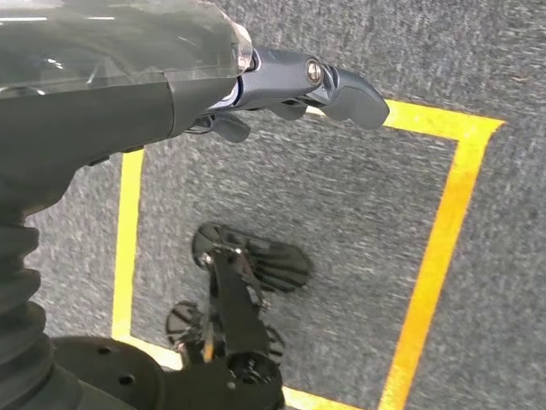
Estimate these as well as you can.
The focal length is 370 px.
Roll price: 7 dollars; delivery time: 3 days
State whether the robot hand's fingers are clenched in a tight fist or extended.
The fingers are extended, with a slight bend.

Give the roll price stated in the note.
7 dollars

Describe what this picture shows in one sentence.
A dark robot arm and hand reach over a grey carpeted floor marked with a yellow tape outline, with black robot parts visible below.

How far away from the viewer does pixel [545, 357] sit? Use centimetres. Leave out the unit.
37.1

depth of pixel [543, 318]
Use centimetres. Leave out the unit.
36.3

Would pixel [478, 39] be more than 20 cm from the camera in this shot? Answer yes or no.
Yes

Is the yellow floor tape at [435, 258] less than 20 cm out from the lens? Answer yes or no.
No

